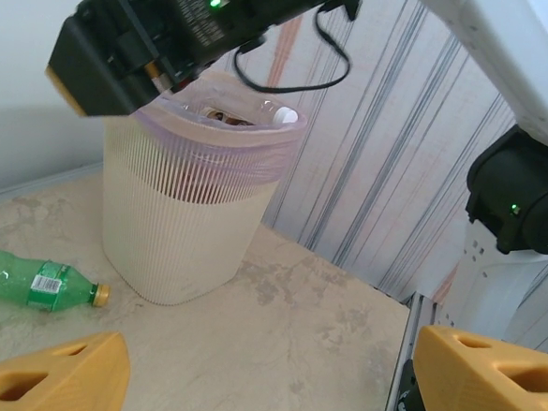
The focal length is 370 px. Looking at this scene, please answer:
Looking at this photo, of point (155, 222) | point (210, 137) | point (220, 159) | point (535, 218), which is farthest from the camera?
point (155, 222)

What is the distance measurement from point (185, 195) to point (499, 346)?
39.4cm

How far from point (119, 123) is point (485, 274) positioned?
43.3 cm

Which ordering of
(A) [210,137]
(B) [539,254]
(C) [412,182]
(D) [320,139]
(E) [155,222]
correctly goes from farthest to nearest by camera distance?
(D) [320,139]
(C) [412,182]
(E) [155,222]
(A) [210,137]
(B) [539,254]

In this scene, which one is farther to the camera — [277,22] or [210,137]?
[210,137]

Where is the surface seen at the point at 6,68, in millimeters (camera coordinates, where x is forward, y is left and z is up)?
(620, 466, 238)

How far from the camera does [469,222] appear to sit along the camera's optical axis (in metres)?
0.365

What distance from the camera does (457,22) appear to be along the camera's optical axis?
0.765 feet

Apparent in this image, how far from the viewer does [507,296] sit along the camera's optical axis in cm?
35.8

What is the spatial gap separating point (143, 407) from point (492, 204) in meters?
0.427

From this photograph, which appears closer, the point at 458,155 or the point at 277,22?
the point at 277,22

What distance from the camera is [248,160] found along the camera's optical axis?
445 mm

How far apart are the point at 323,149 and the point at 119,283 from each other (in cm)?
48.2

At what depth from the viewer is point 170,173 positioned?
0.422m

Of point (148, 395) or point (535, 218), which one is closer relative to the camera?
point (535, 218)

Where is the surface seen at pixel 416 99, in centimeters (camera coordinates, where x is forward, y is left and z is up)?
(68.2, -26.3, 19.6)

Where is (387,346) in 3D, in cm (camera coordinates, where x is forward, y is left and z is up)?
(62.9, -19.6, -24.4)

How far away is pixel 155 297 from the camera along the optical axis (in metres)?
0.536

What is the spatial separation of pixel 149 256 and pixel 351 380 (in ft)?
1.147

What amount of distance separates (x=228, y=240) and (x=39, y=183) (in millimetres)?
432

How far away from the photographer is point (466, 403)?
0.071m

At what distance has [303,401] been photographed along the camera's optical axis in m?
0.489

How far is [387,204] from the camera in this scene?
76.6 cm
